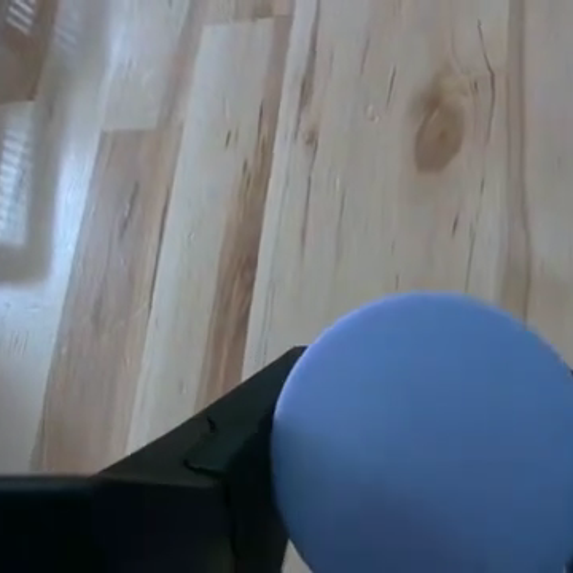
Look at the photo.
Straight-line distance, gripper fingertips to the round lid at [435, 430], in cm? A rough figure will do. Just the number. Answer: 4
